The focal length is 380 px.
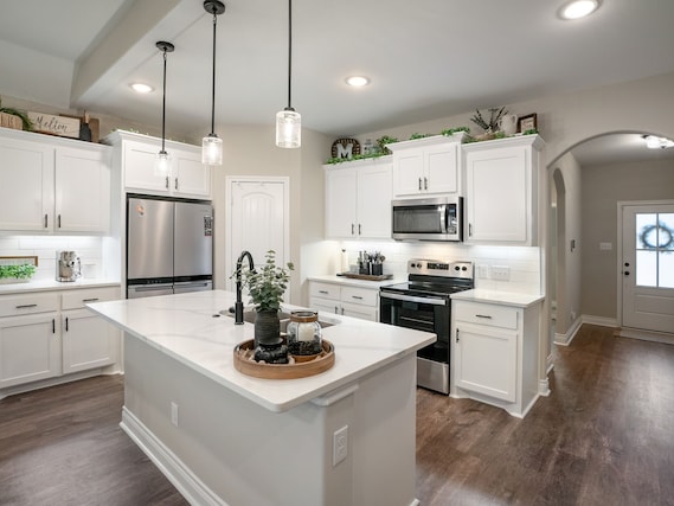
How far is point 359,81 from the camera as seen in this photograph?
10.2 feet

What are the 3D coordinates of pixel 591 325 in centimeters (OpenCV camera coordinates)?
(403, 114, 607)

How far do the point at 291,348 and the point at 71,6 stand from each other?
2.72 metres

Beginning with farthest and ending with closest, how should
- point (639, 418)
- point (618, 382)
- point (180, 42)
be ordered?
point (618, 382), point (639, 418), point (180, 42)

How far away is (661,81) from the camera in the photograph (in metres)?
2.86

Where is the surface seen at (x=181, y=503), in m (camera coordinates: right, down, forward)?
(-0.81, 1.31, 2.01)

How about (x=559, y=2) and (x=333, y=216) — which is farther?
(x=333, y=216)

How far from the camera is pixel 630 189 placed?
18.9ft

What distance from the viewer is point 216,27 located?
2331 millimetres

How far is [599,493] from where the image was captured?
2106 millimetres

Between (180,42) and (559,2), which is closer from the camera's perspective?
(559,2)

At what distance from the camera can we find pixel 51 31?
9.29 ft

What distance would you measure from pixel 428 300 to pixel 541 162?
5.15ft

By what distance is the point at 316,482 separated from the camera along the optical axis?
1.41 meters

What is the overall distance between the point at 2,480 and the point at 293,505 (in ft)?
6.16

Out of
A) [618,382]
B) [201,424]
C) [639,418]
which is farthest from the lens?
[618,382]

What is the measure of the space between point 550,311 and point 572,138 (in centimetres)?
155

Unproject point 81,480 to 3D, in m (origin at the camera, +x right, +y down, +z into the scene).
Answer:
(-1.45, 1.29, 2.17)

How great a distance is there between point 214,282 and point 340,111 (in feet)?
7.58

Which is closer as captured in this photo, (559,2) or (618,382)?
(559,2)

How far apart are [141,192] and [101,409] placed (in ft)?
6.56

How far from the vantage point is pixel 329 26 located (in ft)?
7.53

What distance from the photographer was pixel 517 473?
2283 millimetres
